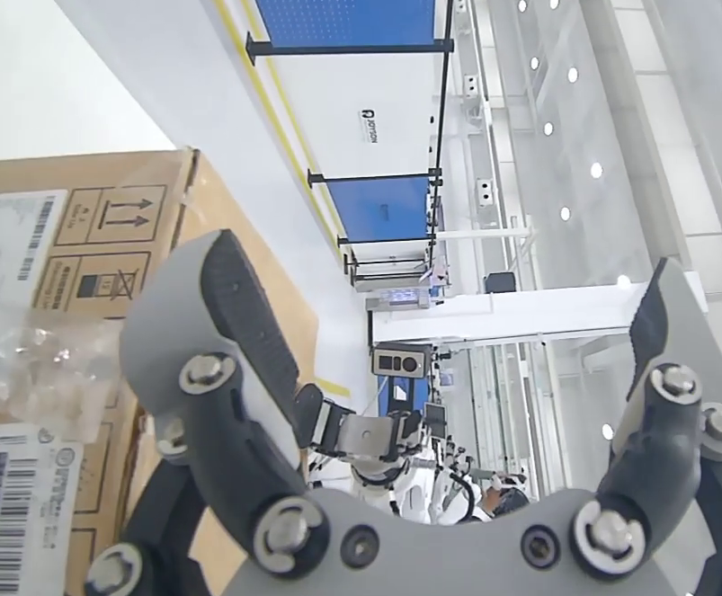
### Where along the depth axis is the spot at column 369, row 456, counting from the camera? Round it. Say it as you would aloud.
Forty-six centimetres

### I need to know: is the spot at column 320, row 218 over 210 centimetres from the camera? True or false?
True

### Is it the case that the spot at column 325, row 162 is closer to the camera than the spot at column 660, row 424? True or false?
False

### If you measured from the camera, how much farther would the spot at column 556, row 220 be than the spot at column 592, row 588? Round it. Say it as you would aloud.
Six hundred sixty centimetres

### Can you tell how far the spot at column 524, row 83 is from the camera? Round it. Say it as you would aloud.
Seven hundred twelve centimetres

